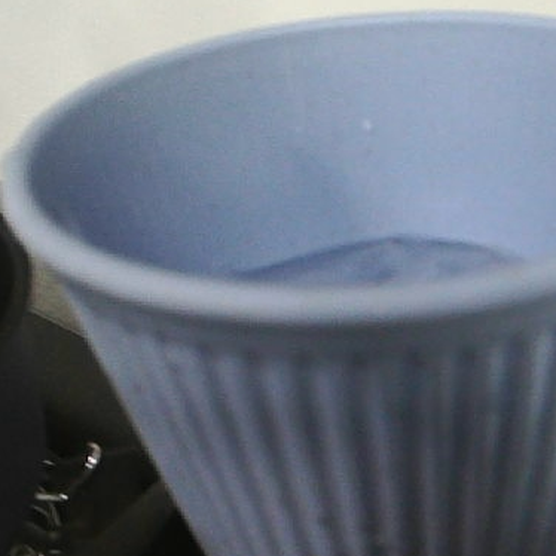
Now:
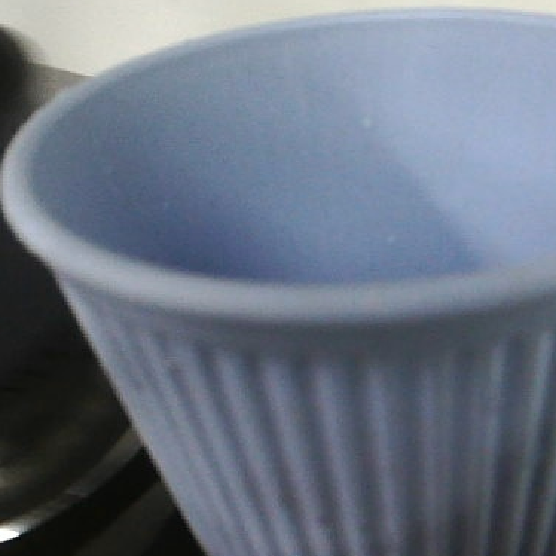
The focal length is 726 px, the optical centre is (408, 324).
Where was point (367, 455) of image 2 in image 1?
moved
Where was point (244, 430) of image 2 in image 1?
moved
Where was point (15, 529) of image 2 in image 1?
out of view
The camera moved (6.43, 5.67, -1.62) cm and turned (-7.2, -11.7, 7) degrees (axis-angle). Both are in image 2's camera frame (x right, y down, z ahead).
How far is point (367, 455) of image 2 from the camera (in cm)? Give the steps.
Same point in image 1: it moved, so can't triangulate
Depth by eye ≈ 6.4 cm
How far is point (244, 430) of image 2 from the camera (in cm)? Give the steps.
Same point in image 1: it moved, so can't triangulate
Depth by eye ≈ 6.5 cm
